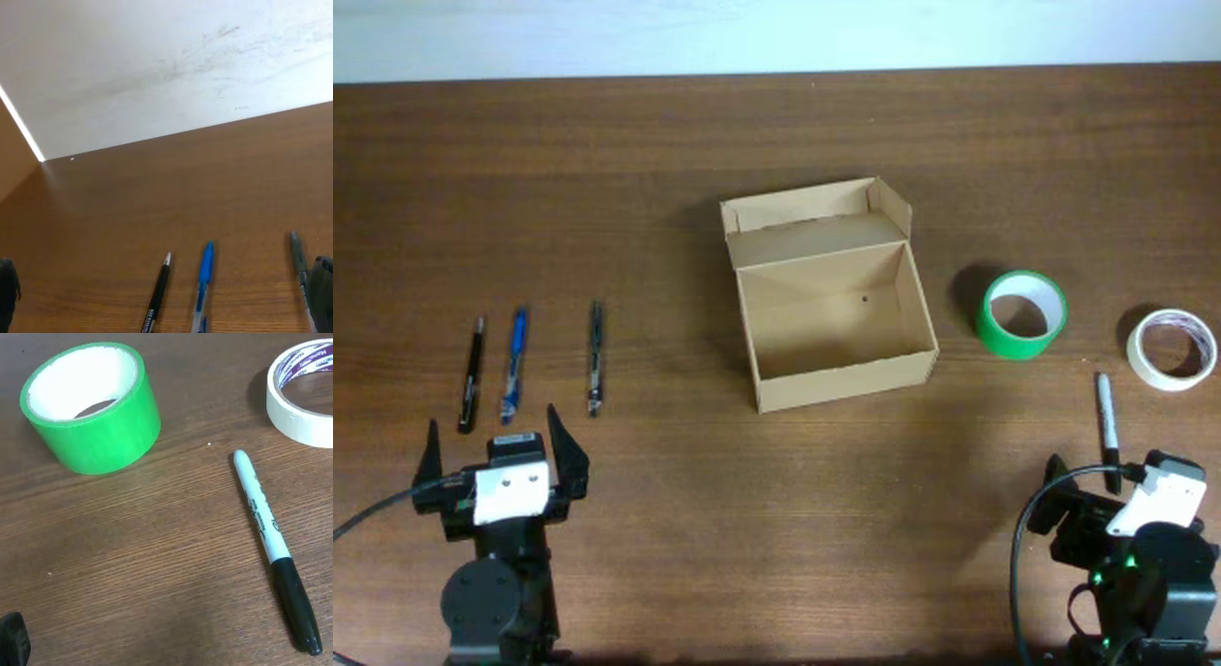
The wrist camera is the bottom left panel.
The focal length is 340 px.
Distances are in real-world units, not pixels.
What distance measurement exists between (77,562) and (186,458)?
10.5 cm

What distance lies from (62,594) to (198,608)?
8.4 centimetres

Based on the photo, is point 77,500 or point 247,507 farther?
point 77,500

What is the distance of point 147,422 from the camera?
249 mm

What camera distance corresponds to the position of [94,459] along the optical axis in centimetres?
24.7

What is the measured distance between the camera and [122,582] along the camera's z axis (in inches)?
8.25

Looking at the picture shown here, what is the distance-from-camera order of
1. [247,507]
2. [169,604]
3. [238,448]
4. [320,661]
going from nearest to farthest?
[320,661], [169,604], [247,507], [238,448]

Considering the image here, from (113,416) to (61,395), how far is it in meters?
0.08

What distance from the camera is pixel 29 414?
0.778 ft

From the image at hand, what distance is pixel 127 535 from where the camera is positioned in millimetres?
227

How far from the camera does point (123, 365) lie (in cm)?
26.7

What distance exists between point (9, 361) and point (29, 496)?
19.6 cm

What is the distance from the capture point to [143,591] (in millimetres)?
203

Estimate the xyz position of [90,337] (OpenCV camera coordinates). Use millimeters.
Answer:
(-80, -172, 374)

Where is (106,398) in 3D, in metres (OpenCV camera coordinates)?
(-0.051, -0.087, 0.304)

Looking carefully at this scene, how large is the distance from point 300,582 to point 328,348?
0.605 ft

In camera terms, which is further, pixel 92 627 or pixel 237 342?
pixel 237 342

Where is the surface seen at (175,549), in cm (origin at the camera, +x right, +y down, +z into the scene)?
(0.6, 3.1, 21.4)

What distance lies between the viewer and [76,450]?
9.50 inches

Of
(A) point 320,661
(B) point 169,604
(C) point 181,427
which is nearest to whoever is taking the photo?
(A) point 320,661

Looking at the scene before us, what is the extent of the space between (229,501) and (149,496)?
0.06 meters

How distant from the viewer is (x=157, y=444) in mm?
266

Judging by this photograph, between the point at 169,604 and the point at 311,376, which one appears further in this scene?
the point at 311,376
